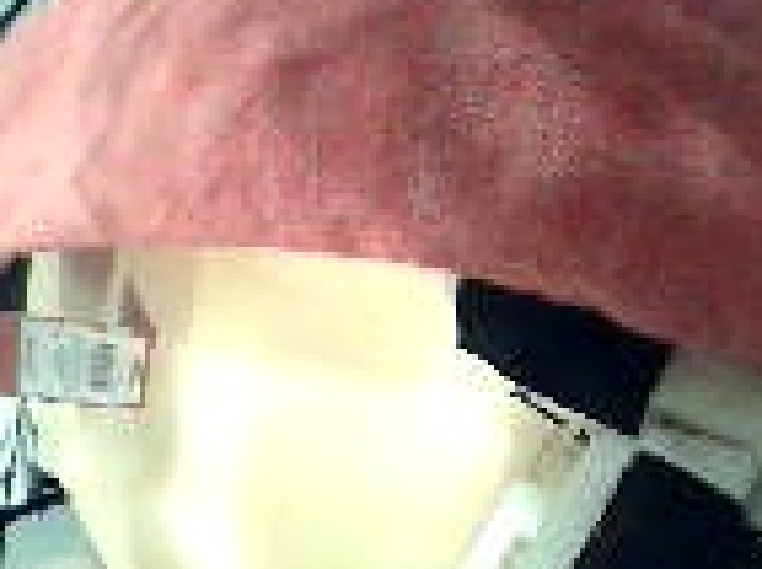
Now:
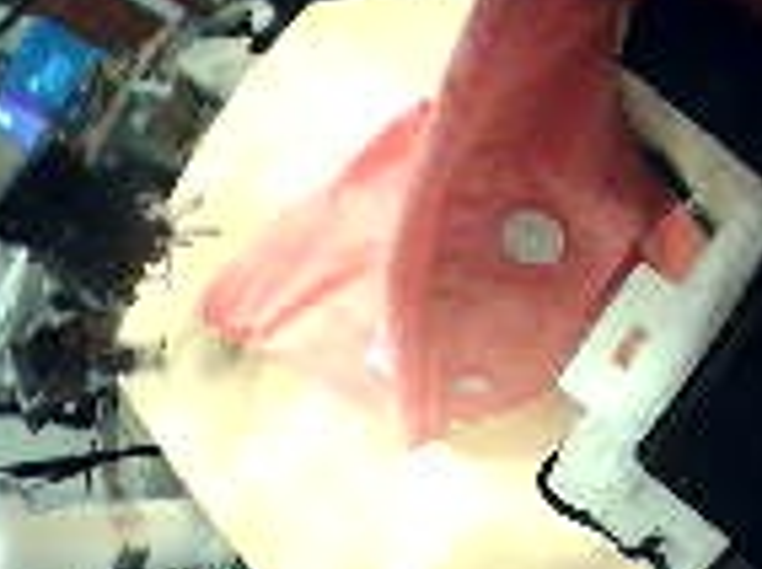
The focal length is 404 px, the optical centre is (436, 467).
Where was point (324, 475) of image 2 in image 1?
[163, 460]
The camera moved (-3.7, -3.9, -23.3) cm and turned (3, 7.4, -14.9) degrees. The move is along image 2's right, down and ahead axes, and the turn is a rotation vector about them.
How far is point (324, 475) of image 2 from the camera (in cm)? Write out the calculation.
Same point in image 1: (163, 460)
Lens distortion: too large to triangulate
Estimated depth: about 38.6 cm
